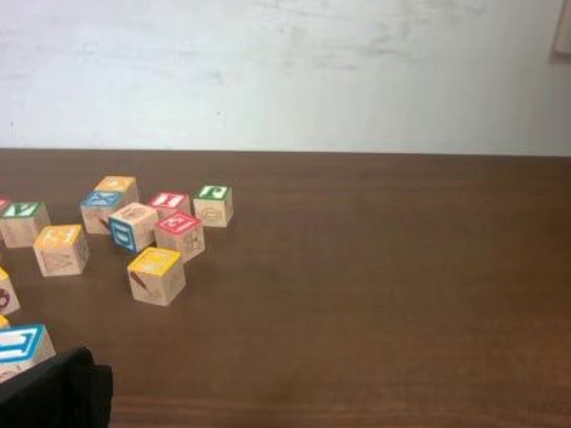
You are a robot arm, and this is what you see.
(1) camera to the surface at x=377, y=225 distance pls
(Unit: cm)
Solution: Depth: 46.7cm.
(2) Can you tell me whether the surface at x=554, y=234 or the surface at x=46, y=324 is closer to the camera?
Solution: The surface at x=46, y=324 is in front.
(3) camera distance: the surface at x=275, y=328 less than the surface at x=375, y=405?
Solution: no
(4) Depth check: is the surface at x=243, y=325 in front of the surface at x=69, y=422 from the camera's point of view?
Solution: no
(5) The surface at x=46, y=324 is how far from the surface at x=554, y=234 (cm)?
Solution: That's roughly 46.2cm.
